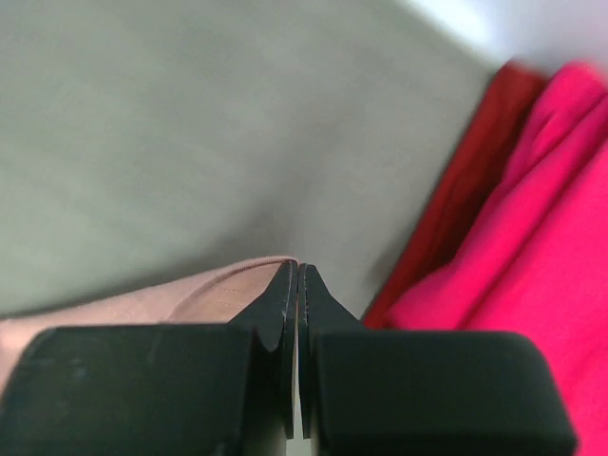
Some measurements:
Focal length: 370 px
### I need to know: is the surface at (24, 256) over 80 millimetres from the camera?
Yes.

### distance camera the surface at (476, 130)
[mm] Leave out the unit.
226

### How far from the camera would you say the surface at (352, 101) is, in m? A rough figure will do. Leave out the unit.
0.22

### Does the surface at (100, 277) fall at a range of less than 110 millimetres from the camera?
No.

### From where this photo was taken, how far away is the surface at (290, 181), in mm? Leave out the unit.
210

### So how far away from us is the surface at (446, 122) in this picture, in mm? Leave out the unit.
229

